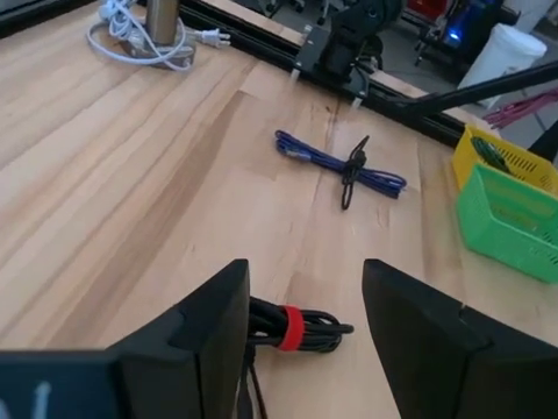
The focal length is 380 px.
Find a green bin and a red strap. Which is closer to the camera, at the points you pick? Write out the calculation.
Green bin: pixel (552, 250), depth ≈ 41.3 cm
Red strap: pixel (297, 326), depth ≈ 25.9 cm
Compare the depths: 25.9 < 41.3
Closer to the camera: red strap
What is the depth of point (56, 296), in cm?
25.2
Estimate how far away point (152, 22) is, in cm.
46.9
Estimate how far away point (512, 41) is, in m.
3.017
